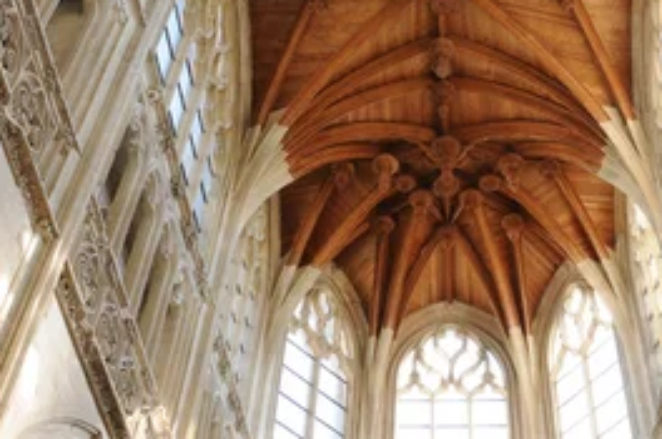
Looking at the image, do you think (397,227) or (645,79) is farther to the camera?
(397,227)

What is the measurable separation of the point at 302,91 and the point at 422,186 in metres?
4.05

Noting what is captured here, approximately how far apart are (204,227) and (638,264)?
8028 mm

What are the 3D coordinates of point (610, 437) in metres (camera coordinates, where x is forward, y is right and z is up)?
(19.89, 4.79, -3.75)

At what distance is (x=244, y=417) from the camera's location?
18.7 meters

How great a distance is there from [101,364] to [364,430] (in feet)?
34.0

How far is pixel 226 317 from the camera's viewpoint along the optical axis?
60.2 ft

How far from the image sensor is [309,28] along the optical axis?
66.7ft

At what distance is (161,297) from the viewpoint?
1475 cm

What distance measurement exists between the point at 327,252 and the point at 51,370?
12.3 meters

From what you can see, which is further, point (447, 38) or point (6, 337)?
point (447, 38)

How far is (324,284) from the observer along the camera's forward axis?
23.2 metres

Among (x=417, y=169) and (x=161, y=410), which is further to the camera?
(x=417, y=169)

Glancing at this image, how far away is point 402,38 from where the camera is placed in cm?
2084

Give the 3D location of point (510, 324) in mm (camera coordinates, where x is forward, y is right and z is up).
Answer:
(23016, 3528, -2077)

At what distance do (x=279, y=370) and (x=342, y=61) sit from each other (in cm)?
551

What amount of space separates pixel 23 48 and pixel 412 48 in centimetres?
1127

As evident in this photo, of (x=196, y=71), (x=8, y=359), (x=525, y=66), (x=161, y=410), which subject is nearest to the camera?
(x=8, y=359)

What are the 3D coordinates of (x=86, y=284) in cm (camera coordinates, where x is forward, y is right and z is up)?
(1165, -232, -62)

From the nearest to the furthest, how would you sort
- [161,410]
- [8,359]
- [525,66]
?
[8,359] → [161,410] → [525,66]

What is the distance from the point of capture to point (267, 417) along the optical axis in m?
20.0

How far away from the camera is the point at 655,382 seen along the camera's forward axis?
18715 mm

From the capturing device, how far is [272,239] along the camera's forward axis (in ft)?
72.8
